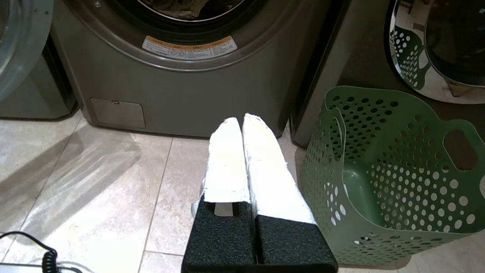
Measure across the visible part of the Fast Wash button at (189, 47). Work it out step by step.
Physical span: about 23.5 cm
Opposite edges: (142, 47), (236, 48)
Apparent span = sqrt((236 - 142)^2 + (48 - 47)^2) = 94 px
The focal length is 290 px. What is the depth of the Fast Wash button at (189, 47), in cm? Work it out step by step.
Distance from the camera = focal length * physical span / apparent span = 290 * 23.5 / 94 = 72.5 cm
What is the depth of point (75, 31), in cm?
70.1
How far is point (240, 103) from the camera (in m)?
0.848
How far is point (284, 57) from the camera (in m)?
0.718
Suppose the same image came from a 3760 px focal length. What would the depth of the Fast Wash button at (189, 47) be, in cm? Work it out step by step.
Distance from the camera = focal length * physical span / apparent span = 3760 * 23.5 / 94 = 940.0 cm
